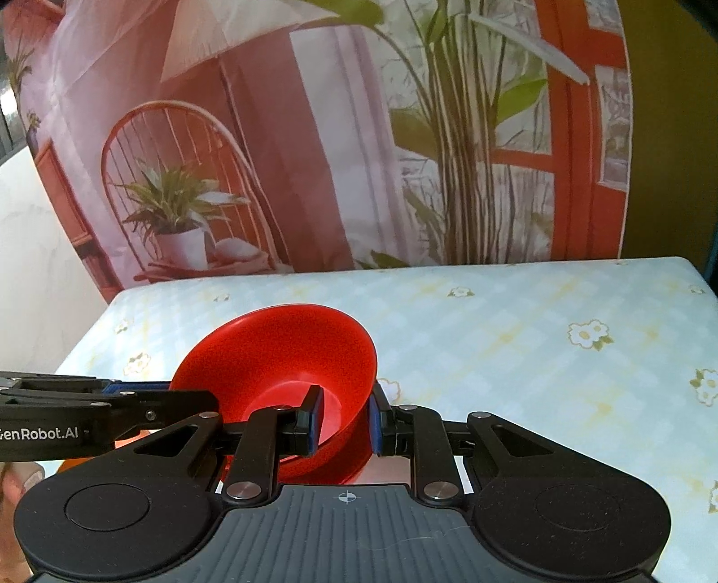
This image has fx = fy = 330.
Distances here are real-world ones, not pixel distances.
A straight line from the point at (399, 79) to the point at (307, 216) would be 0.240 m long.
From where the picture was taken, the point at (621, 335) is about 0.229 m away.
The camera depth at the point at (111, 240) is 0.665 m.
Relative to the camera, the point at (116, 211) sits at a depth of 0.596 m.
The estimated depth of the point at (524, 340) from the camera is 0.264 m.
